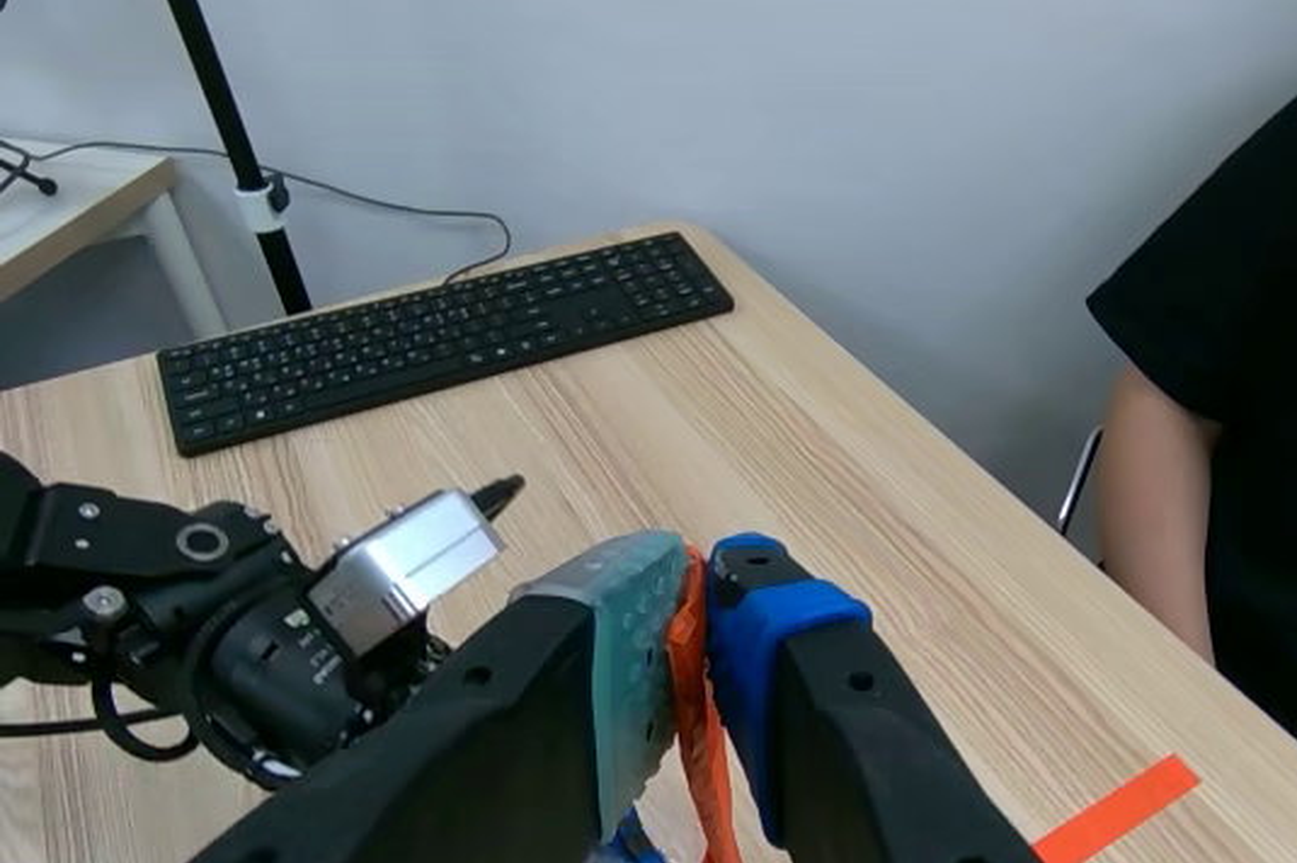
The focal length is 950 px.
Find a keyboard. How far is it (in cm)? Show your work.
Position in the image: (440, 335)
Edges: (167, 406), (710, 268)
Size in pixels = sqrt((710 - 167)^2 + (406 - 268)^2) = 560 px
Real size: about 42.1 cm
Distance from the camera = focal length * real size / size in pixels = 950 * 42.1 / 560 = 71.4 cm
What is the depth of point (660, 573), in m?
0.116
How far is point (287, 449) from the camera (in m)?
0.651
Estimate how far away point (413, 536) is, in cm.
28.4
